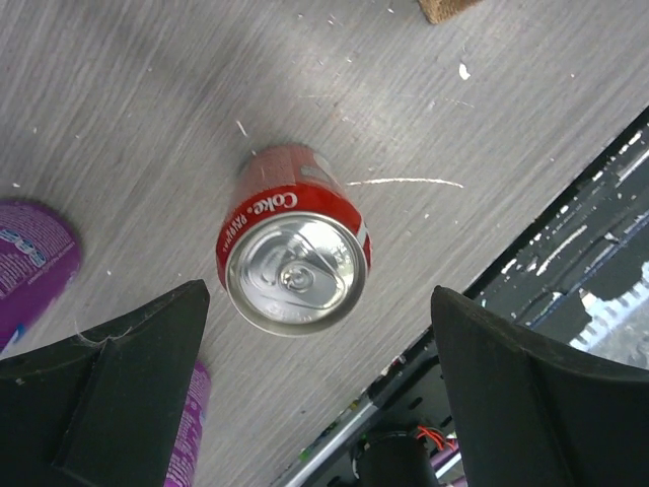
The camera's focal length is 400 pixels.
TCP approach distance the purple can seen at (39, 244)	5.3 centimetres
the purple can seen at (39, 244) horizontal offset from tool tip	left: 15.3 centimetres
